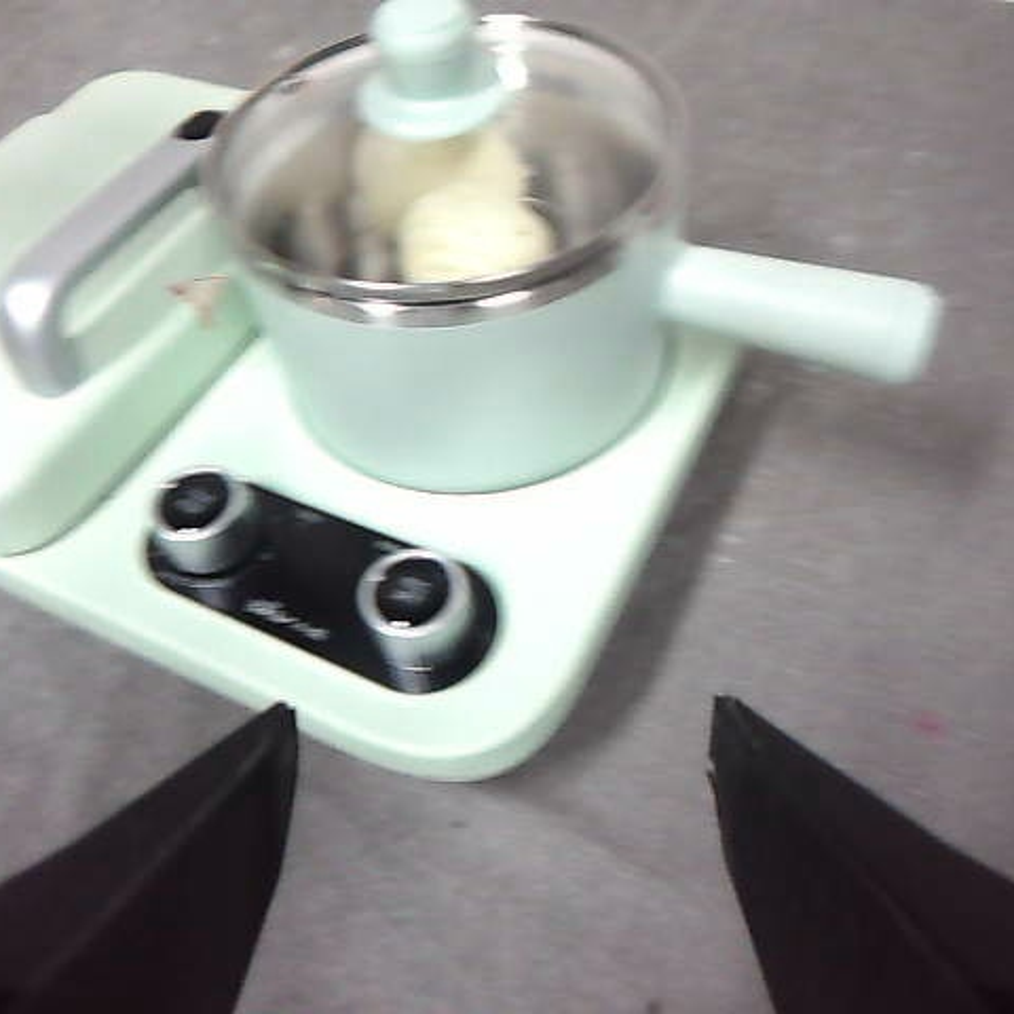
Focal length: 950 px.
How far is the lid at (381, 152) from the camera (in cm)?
31.7
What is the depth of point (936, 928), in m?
0.072
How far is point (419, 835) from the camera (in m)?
0.319
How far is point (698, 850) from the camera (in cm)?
30.8
